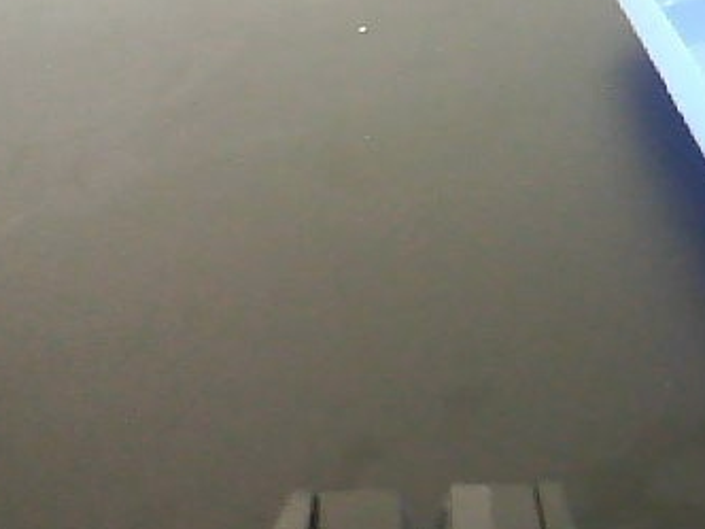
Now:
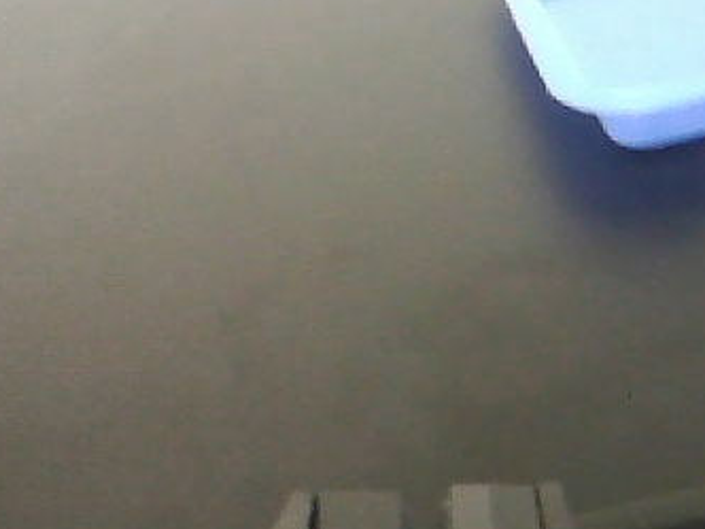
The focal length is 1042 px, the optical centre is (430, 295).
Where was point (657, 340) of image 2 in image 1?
out of view
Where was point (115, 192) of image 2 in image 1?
[177, 286]
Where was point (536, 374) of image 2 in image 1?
out of view
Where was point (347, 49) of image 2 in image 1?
[449, 106]
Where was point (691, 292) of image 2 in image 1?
out of view
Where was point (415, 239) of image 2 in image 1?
[550, 384]
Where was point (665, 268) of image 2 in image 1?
out of view
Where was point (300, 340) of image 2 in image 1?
hidden
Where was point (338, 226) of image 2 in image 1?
[451, 356]
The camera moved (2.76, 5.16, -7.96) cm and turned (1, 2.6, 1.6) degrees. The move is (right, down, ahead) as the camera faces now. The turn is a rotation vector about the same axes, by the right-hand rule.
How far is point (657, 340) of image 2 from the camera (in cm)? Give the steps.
Same point in image 1: out of view, so can't triangulate
Estimated depth ≈ 32.0 cm
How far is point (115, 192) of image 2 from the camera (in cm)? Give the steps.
Same point in image 1: (177, 286)
Lens distortion: small
With the camera's turn undone = (177, 286) rotated by (-1, -2.6, -1.6) degrees = (126, 312)
Disparity in y = 312 − 192 = 120 px
Pixels from centre = 312 − 295 = 17 px
Depth = (focal length × move down − pixels from centre × move ahead) ÷ disparity = (1042 × 5.16 − 17 × (-7.96)) ÷ 120 = (5376.72 − (-135.32)) ÷ 120 = 5512.04 ÷ 120 = 45.9 cm
